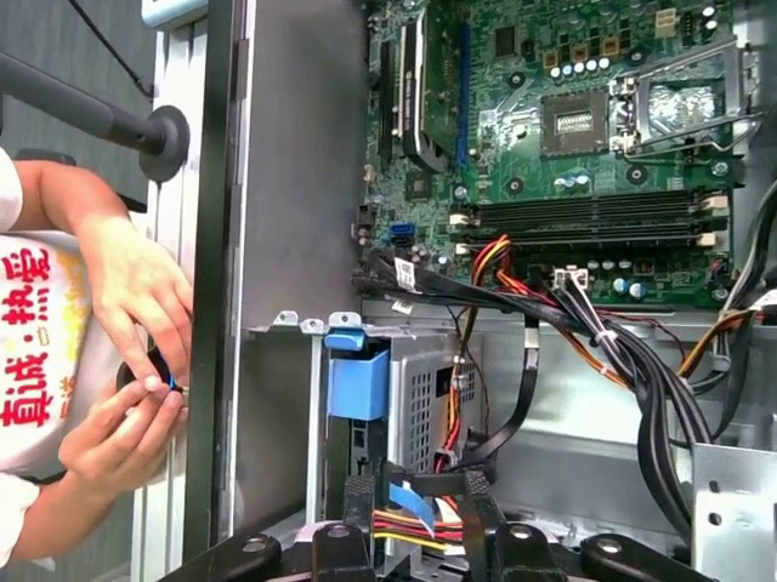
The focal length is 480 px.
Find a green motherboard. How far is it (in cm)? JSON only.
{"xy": [562, 126], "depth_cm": 31.5}
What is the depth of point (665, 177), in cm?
28.7
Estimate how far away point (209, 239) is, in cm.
24.1
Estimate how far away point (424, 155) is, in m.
0.299
